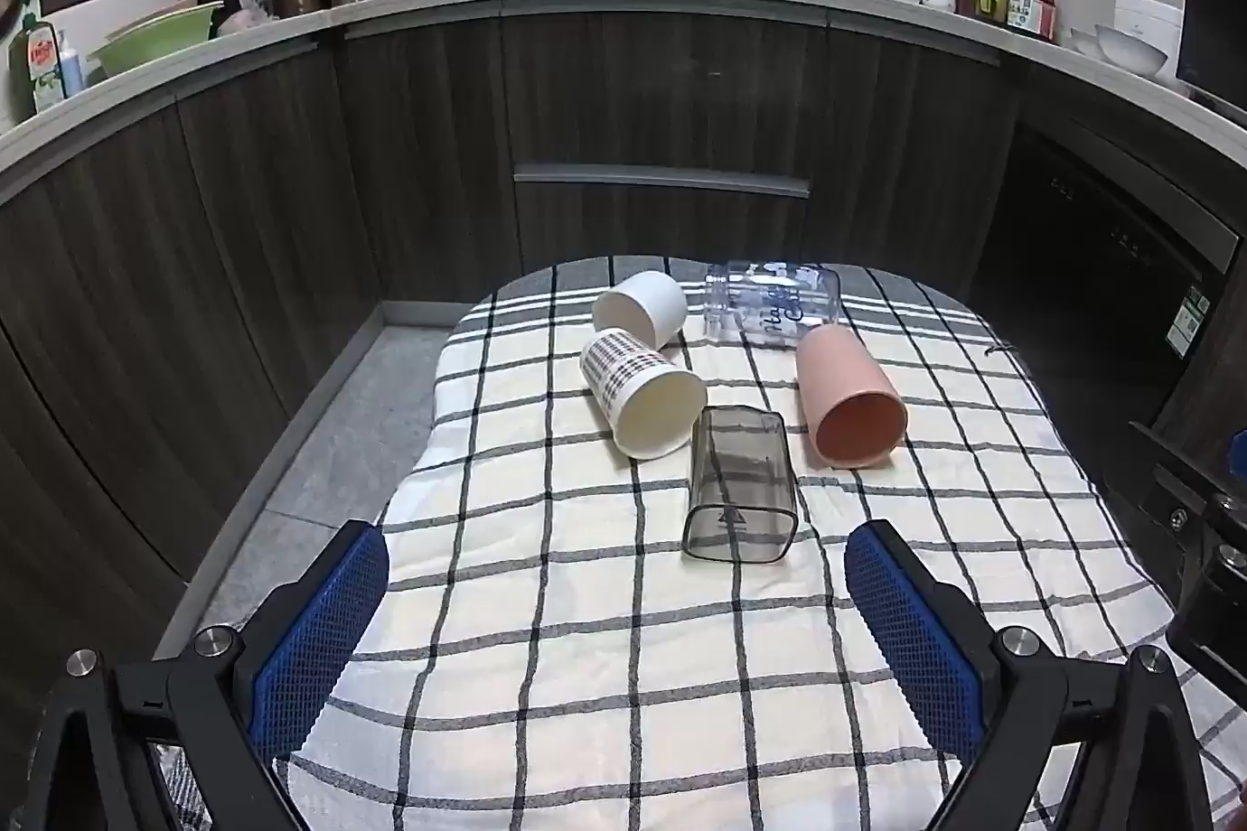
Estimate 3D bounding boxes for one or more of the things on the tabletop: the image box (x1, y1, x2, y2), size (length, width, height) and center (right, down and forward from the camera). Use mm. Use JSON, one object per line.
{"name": "small white cup", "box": [580, 328, 707, 460], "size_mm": [87, 70, 68], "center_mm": [10, -19, 413]}

